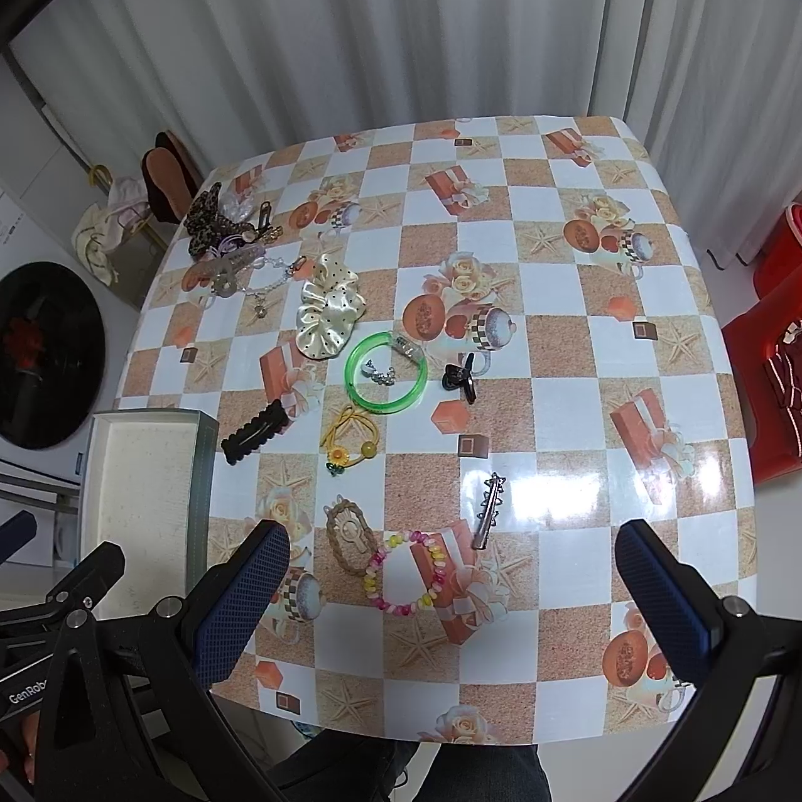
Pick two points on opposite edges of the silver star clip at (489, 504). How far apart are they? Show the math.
True size ≈ 6.5 cm
Edges: (479, 550), (497, 474)
Size in pixels = √((497 - 479)² + (550 - 474)²) = 78 px
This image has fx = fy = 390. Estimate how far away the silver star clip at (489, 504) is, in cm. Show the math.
Depth = focal length · true size / size in pixels = 390 · 6.5 / 78 = 32.5 cm
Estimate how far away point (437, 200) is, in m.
0.42
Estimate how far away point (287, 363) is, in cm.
36.6
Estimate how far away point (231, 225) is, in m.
0.41
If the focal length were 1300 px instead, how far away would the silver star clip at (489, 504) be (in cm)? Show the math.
Depth = focal length · true size / size in pixels = 1300 · 6.5 / 78 = 108.3 cm
